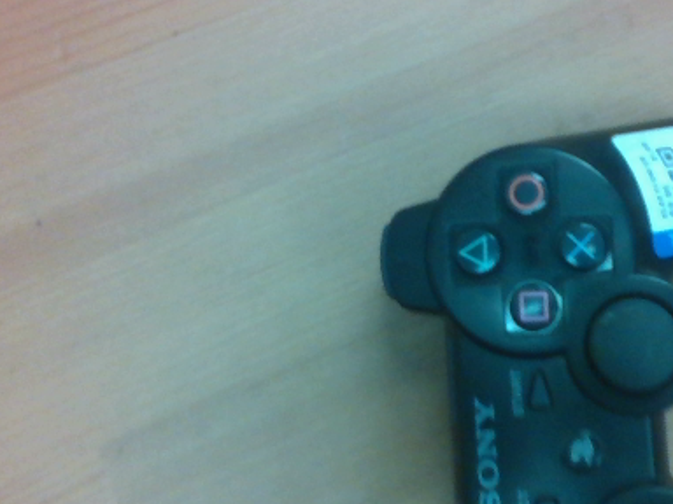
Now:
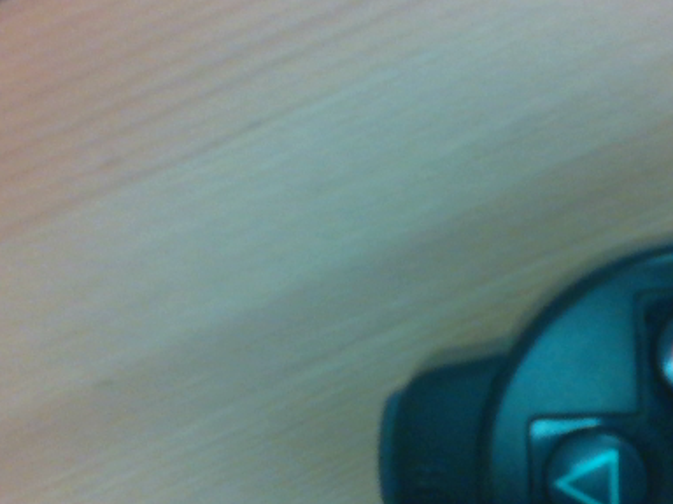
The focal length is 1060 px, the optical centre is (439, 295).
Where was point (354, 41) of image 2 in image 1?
out of view
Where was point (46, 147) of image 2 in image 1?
[26, 42]
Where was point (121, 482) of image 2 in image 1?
[71, 289]
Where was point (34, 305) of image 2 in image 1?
[12, 156]
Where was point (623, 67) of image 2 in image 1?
[441, 6]
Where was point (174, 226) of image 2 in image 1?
[117, 103]
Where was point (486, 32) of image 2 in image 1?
out of view
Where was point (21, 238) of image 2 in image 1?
[5, 107]
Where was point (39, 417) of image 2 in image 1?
[12, 239]
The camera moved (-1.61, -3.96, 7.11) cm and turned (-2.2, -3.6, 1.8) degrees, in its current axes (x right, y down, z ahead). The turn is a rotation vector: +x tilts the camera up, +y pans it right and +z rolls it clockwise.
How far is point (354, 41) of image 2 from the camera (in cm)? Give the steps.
In image 1: out of view, so can't triangulate
Estimated depth ~ 17.1 cm
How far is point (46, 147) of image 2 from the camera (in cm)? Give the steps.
In image 1: (26, 42)
Lens distortion: small
Corrected for the turn = (26, 42) rotated by (2.2, 3.6, -1.8) degrees = (89, 17)
Parallax in y = 17 - 147 = -130 px
Pixels from centre = 17 - 295 = -278 px
Depth = (focal length * move down - pixels from centre * move ahead) / parallax = (1060 * (-3.96) - (-278) * 7.11) / (-130) = (-4197.6 - (-1976.58)) / (-130) = -2221.02 / (-130) = 17.1 cm
